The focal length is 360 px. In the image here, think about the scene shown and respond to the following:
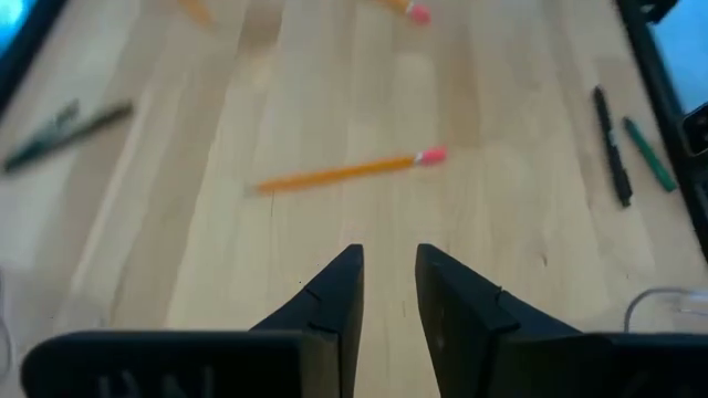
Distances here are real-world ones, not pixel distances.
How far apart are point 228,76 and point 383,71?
7.11 inches

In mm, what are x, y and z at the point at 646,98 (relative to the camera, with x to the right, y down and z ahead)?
(323, -116, 395)

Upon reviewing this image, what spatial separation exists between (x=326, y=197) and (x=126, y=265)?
19.3cm

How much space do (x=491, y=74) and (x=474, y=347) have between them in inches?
16.19

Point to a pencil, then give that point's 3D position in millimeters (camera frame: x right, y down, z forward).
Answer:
(349, 171), at (-8, -31, 358)

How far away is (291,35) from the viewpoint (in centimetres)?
44.2

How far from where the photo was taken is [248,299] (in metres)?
0.311

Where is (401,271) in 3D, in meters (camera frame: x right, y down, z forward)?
(0.039, 0.061, 0.319)

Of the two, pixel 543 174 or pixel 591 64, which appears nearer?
pixel 543 174

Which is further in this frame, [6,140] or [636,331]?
[6,140]

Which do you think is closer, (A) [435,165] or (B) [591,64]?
(A) [435,165]

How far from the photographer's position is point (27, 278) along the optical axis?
12.62 inches

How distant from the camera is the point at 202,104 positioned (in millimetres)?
400

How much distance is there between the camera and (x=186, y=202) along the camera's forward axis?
350mm

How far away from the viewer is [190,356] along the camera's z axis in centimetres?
3.5

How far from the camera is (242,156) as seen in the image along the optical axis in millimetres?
371

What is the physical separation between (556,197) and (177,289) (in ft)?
1.193

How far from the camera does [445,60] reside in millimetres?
421
